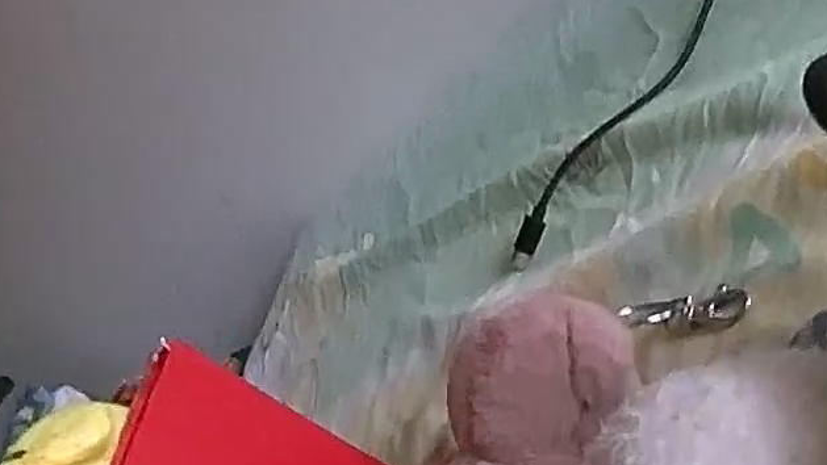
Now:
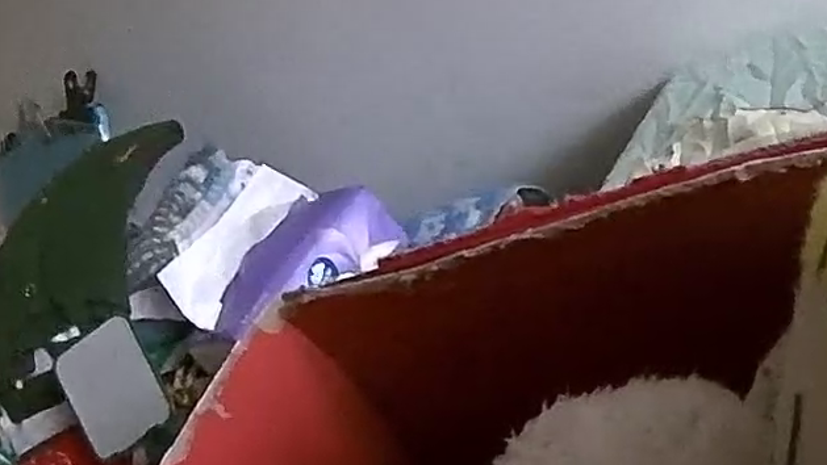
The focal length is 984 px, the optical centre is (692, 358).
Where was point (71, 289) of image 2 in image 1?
out of view
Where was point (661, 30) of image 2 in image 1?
[282, 198]
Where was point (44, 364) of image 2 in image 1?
out of view
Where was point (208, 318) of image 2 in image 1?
out of view
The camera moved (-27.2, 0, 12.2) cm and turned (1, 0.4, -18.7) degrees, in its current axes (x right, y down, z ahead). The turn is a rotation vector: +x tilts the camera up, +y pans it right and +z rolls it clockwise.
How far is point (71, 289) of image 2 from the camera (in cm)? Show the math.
Match in image 1: out of view, so can't triangulate
Depth ≈ 62.0 cm
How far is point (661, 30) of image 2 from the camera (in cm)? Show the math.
Match in image 1: (282, 198)
Lens distortion: too large to triangulate
Depth ≈ 65.7 cm
